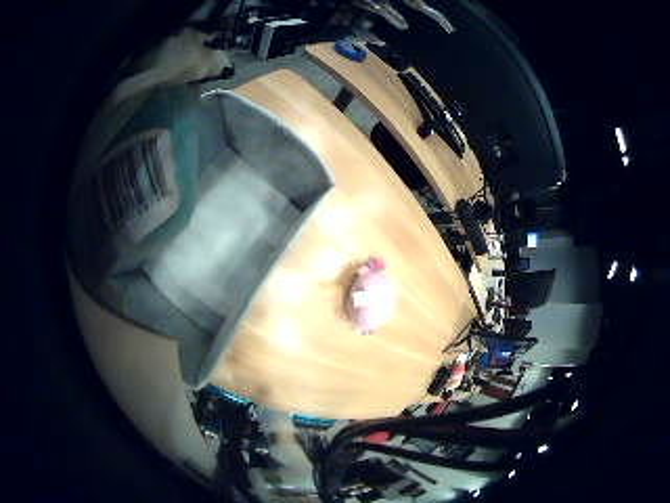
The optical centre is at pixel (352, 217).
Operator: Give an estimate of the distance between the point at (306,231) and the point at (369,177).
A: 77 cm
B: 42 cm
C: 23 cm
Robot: C
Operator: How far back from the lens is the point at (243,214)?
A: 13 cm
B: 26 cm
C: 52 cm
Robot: B
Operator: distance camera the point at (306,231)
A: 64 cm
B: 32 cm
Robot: B
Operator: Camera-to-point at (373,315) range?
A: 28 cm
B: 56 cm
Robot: A
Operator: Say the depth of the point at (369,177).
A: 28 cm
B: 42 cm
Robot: B
